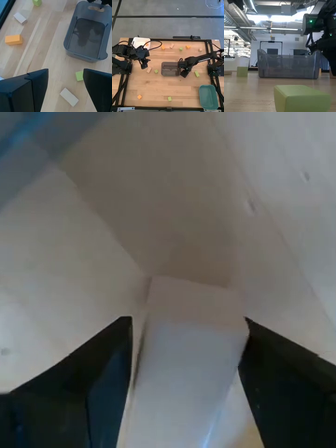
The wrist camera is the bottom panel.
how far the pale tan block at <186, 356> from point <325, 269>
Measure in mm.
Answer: 60 millimetres
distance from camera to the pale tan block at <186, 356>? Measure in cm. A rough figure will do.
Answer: 9 centimetres
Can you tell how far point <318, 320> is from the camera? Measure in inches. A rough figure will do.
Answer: 5 inches
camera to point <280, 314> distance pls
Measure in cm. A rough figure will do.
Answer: 12 centimetres
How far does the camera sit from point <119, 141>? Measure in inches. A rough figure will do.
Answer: 4 inches
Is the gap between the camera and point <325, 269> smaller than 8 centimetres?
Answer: No
